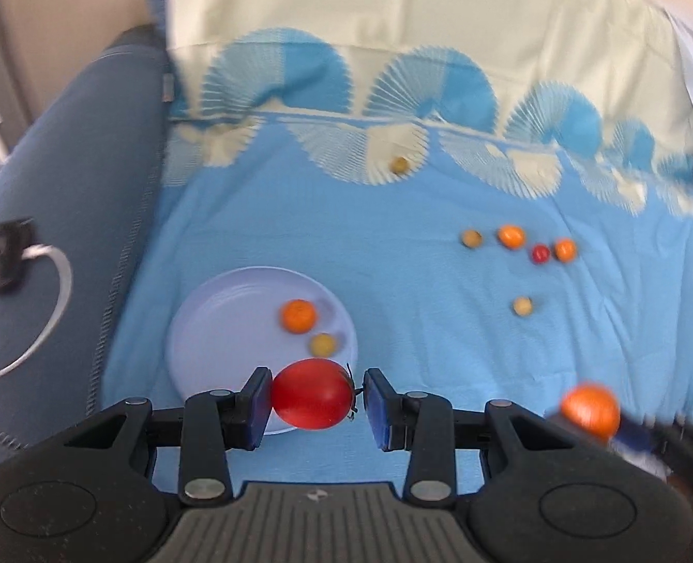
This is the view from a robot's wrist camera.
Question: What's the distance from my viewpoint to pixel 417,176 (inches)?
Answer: 23.3 in

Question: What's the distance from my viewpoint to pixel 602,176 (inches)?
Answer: 26.7 in

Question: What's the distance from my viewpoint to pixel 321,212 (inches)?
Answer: 20.4 in

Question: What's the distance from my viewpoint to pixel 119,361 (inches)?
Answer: 13.6 in

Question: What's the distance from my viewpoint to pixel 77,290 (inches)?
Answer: 11.7 in

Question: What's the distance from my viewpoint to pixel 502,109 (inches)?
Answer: 25.6 in

